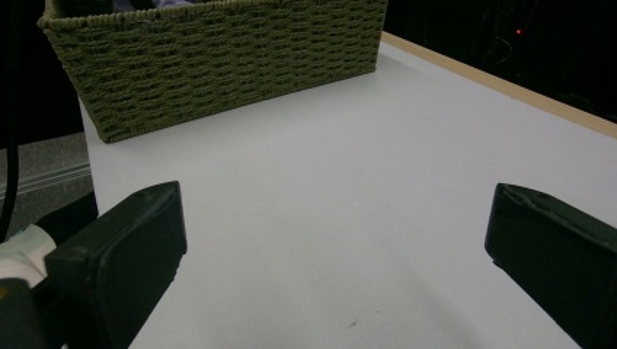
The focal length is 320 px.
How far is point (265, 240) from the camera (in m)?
0.239
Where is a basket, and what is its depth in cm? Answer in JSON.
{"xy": [219, 58], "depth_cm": 34.5}
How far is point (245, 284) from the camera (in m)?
0.212
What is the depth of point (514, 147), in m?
0.336
